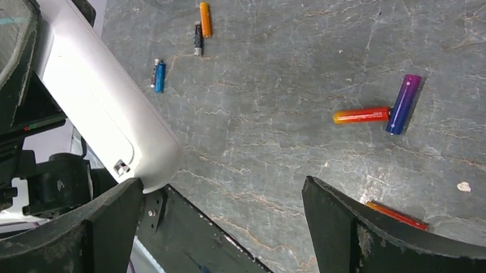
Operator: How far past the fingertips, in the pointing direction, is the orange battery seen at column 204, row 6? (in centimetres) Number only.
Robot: 29.4
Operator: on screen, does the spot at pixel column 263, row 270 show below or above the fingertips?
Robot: Below.
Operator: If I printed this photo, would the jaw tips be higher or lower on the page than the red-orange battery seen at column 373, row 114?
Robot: Lower.
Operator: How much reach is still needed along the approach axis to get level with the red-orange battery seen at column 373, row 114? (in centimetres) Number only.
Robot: 8.6
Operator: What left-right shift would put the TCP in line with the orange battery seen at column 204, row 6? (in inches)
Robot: left by 0.8
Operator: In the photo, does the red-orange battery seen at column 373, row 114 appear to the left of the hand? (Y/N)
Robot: N.
